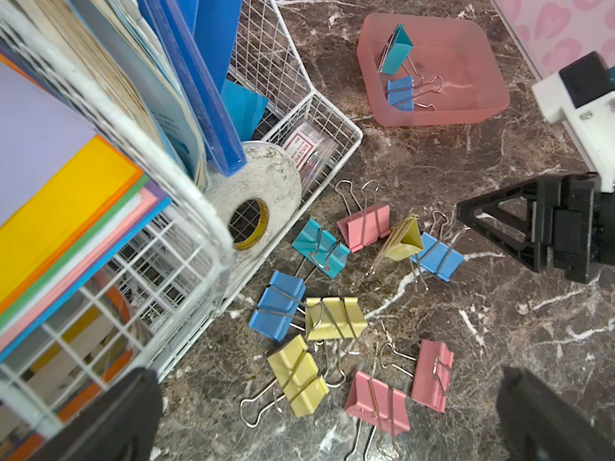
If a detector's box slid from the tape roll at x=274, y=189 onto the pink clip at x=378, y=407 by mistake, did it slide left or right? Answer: right
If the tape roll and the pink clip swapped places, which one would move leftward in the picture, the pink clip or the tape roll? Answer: the pink clip
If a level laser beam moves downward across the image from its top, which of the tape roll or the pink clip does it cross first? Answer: the tape roll
